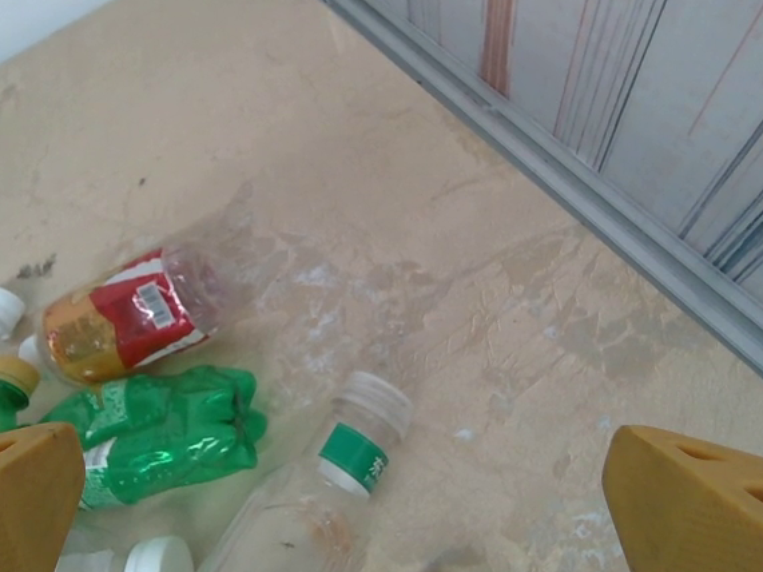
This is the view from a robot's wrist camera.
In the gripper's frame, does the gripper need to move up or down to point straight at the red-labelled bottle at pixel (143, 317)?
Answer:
Down.
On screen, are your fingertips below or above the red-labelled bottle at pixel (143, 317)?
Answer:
Below.
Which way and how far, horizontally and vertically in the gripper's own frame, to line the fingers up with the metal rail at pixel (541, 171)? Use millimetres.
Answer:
Right by 139mm / down by 39mm.
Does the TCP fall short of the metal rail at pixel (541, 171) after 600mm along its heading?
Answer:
Nope.
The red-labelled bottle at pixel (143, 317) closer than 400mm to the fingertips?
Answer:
Yep.
